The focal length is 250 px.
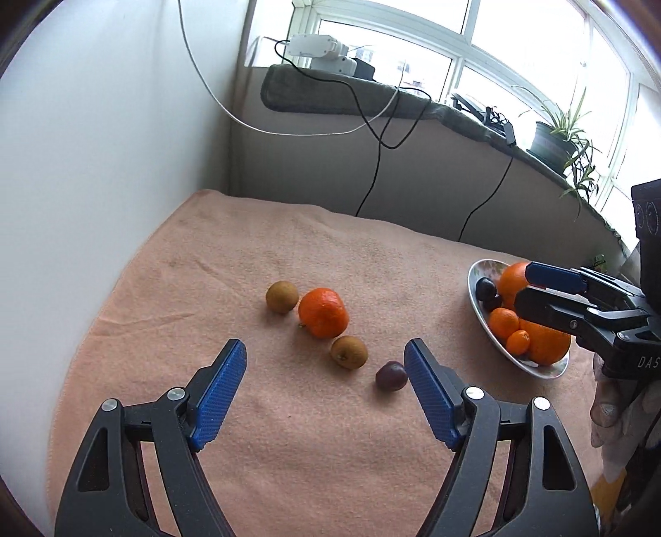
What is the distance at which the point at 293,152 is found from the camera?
41.7cm

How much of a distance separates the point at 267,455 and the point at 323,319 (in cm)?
10.3

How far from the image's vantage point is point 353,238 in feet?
1.004

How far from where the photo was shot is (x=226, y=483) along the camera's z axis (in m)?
0.104

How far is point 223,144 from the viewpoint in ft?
1.257

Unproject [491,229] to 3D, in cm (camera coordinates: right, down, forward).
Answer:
(39.1, -10.6, 49.8)

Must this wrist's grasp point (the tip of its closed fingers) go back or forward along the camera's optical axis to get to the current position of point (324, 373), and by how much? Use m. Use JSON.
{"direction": "forward", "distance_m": 0.048}

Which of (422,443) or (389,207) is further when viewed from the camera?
(389,207)

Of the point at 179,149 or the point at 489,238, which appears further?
the point at 489,238

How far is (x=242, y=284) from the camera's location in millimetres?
224

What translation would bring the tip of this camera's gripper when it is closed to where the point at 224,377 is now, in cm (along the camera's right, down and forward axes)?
(-3.9, 0.5, -4.3)

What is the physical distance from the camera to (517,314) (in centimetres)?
11.2

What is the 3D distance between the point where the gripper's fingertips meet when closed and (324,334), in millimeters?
57

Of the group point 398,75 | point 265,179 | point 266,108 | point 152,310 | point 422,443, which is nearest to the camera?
point 422,443

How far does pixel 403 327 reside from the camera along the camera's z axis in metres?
0.224

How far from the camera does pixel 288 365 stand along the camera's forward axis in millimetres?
177

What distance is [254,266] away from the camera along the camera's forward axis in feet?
0.796

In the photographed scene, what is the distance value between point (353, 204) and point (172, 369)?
41.7 cm

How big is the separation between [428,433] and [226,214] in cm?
31.1

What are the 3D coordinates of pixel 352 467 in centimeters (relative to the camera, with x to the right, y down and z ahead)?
(1.7, 12.3, 12.8)

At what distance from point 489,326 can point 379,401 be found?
147 mm

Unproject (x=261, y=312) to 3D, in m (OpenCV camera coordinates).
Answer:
(-0.054, 0.031, 0.207)

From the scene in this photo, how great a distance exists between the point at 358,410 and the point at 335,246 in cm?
18.3

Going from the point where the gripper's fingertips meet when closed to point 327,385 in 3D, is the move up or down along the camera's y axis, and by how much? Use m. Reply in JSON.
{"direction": "down", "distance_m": 0.045}

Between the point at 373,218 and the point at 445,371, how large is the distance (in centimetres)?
43.7

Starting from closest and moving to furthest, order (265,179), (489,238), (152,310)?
(152,310)
(265,179)
(489,238)

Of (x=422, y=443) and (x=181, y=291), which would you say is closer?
(x=422, y=443)
